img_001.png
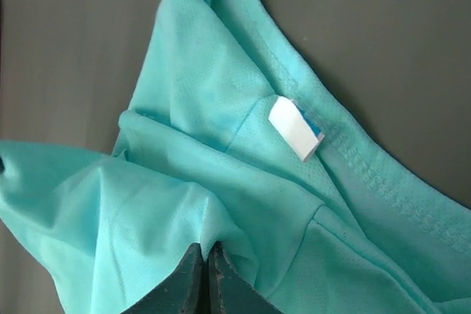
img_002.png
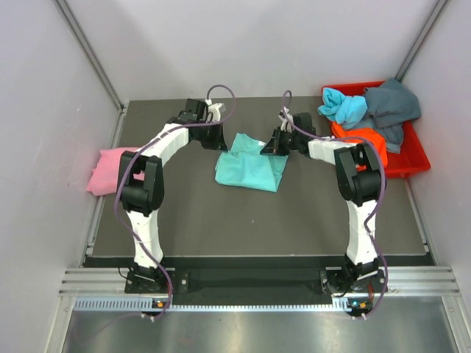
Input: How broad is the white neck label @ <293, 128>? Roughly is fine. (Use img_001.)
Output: Roughly 1 cm.
